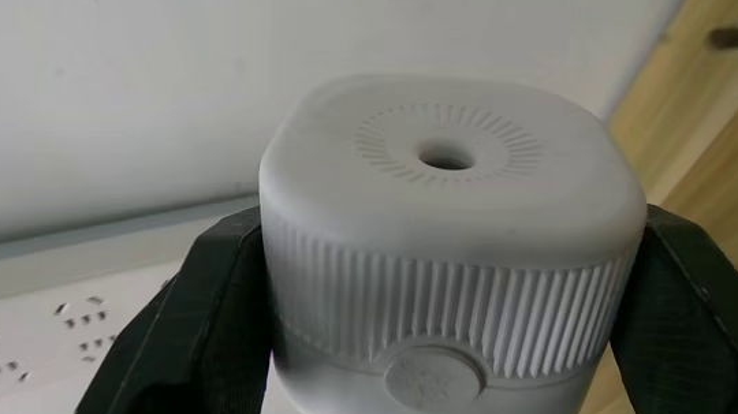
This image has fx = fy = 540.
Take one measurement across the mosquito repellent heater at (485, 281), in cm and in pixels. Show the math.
Actual size ≈ 5.0 cm
Endpoints: (269, 281), (626, 281)
Apparent size = 626 − 269 = 357 px
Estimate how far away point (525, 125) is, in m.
0.09
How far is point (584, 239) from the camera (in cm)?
6.6
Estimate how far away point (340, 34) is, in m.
0.21
